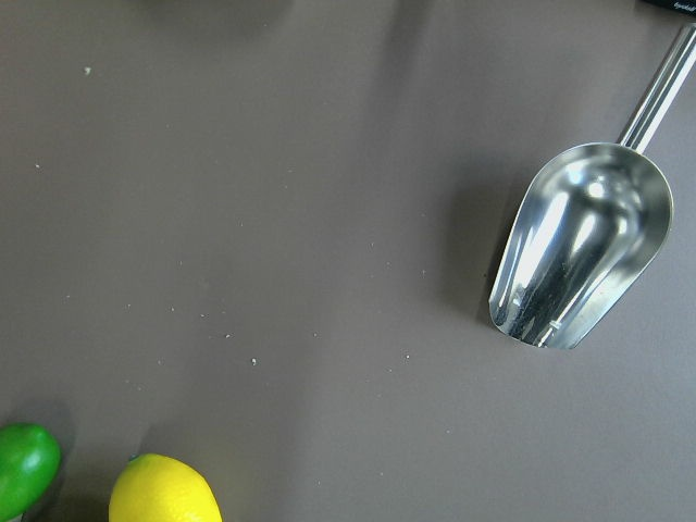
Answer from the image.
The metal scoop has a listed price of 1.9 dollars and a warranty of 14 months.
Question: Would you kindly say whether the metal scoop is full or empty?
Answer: Empty

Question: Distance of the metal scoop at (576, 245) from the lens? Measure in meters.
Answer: 0.359

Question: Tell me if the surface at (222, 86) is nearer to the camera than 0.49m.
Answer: Yes

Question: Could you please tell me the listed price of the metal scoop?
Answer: 1.9 dollars

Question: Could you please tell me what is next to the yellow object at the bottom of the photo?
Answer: A green, lime-like object is next to it on the left.

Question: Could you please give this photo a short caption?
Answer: Scoop and fruit on a grey surface

